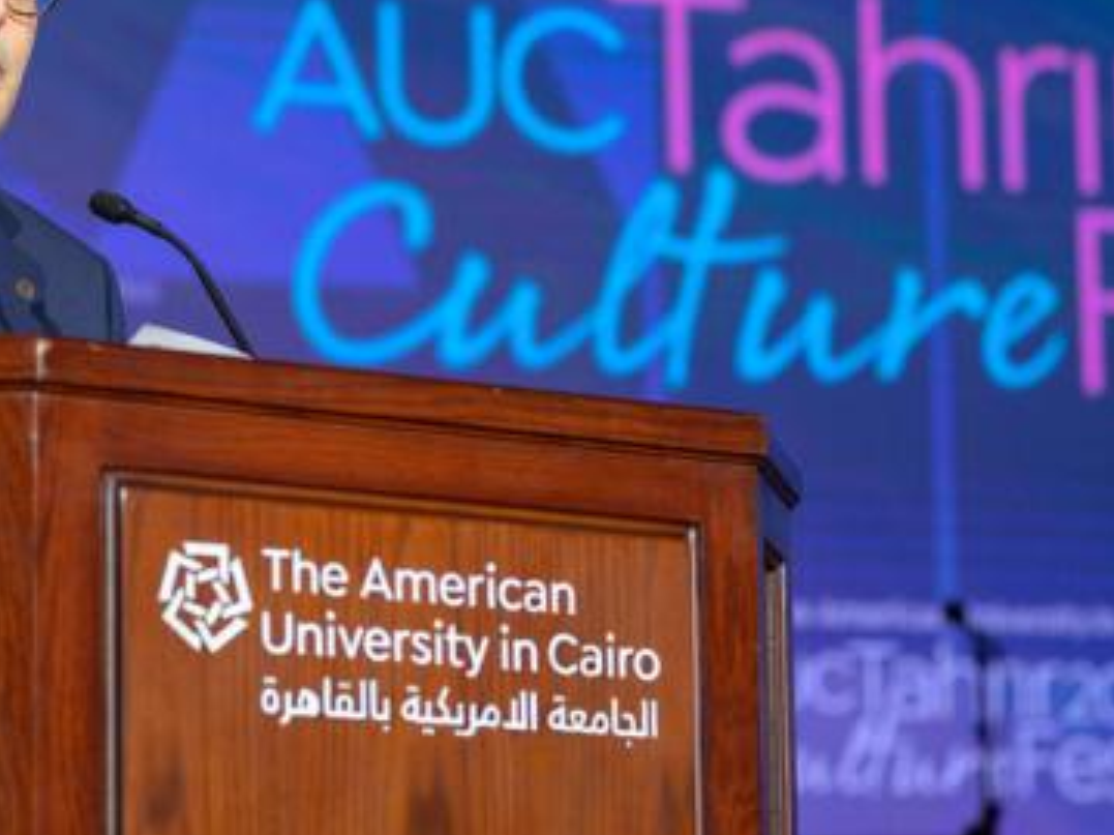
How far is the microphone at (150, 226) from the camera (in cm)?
486.4
